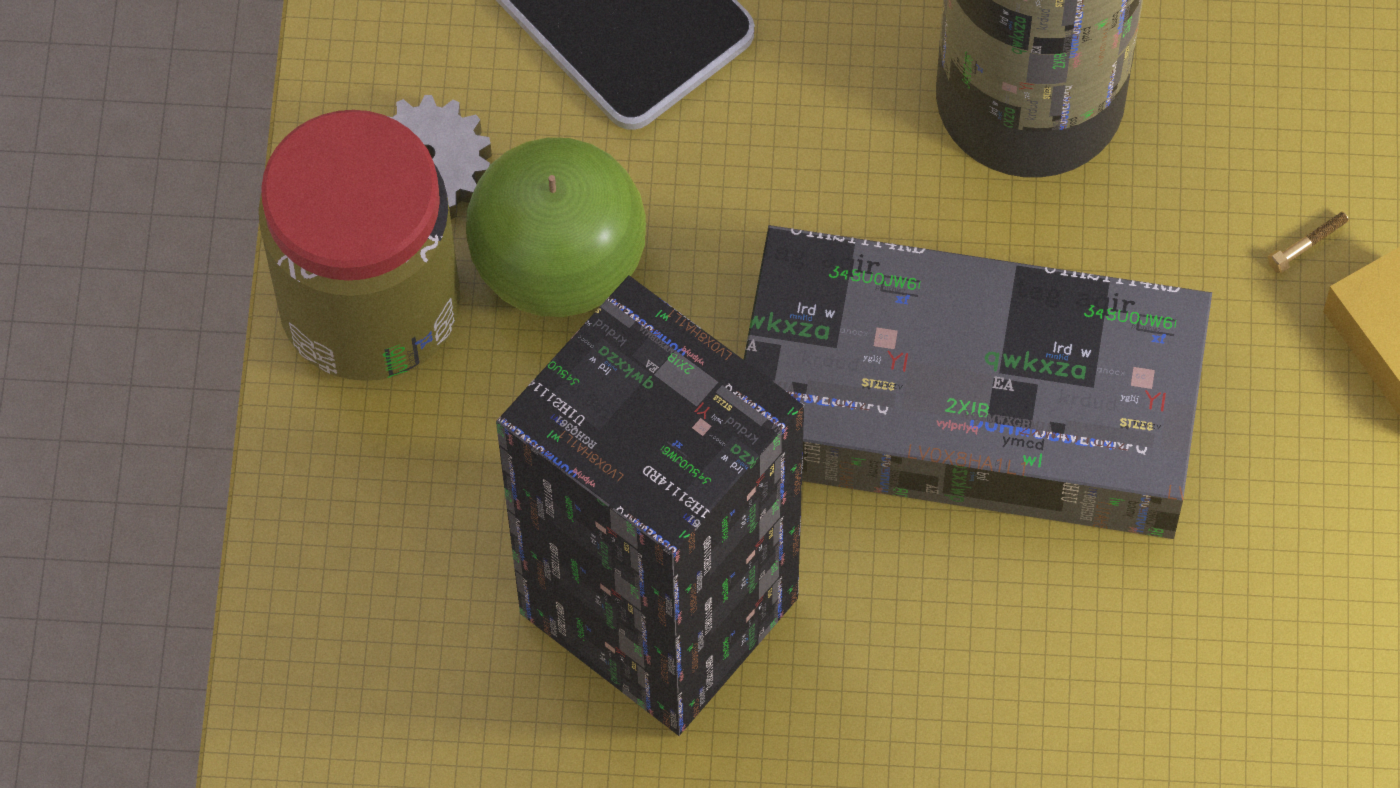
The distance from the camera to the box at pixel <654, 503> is 1.5 metres.
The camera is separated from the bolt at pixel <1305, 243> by 1.8 metres.
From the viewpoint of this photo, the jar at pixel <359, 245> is 1.7 metres away.
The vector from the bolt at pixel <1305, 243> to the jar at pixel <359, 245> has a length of 0.4 metres.
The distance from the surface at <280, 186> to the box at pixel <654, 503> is 0.2 metres.
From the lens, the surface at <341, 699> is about 1.7 metres away.
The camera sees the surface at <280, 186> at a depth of 1.7 metres.
